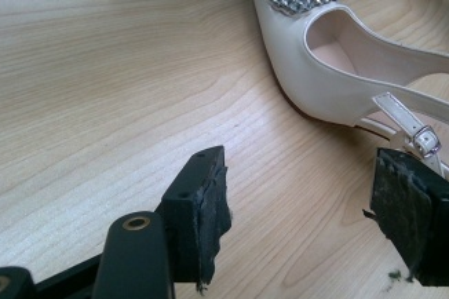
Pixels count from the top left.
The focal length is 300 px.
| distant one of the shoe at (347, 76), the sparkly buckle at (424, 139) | The shoe |
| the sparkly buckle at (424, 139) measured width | 1.2 cm |
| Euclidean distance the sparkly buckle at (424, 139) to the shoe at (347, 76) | 5.9 cm |
